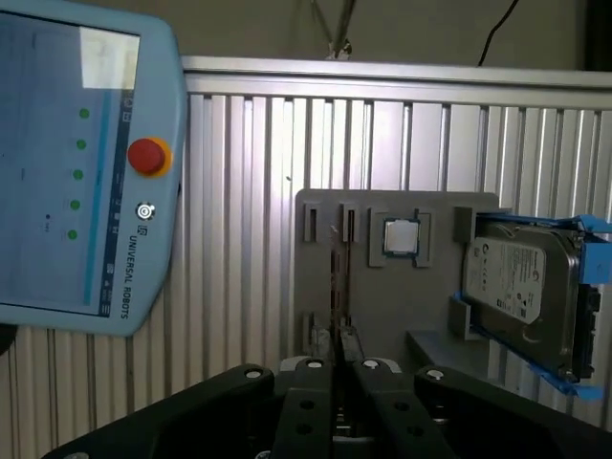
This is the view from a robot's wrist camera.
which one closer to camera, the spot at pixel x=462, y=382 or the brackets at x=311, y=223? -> The spot at pixel x=462, y=382.
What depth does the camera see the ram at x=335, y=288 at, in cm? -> 37.7 centimeters.
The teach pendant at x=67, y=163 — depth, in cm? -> 34.1 centimeters.
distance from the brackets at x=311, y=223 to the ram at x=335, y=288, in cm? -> 7.0 centimeters.
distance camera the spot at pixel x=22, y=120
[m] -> 0.337 meters.
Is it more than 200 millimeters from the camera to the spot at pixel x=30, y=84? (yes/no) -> Yes.
